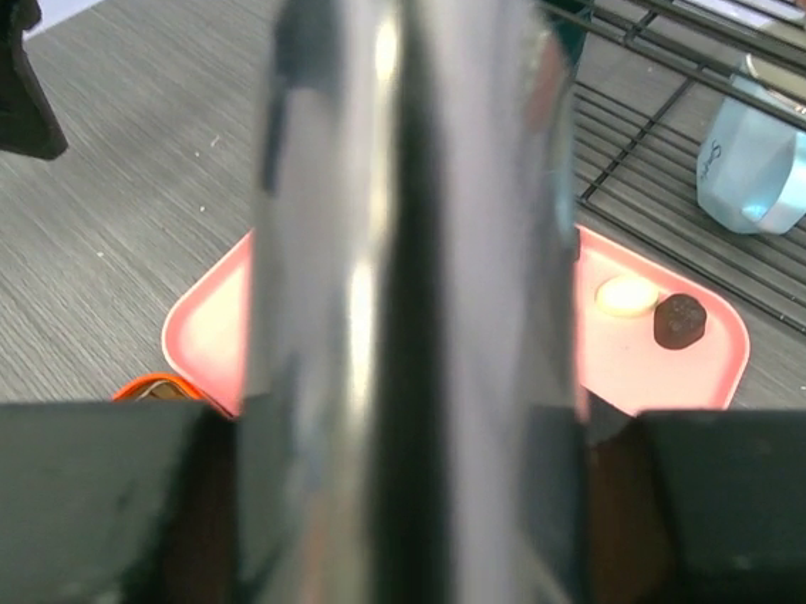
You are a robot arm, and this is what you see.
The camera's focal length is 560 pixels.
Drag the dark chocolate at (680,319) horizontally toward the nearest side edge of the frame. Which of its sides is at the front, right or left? right
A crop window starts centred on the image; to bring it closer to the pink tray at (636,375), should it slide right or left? right
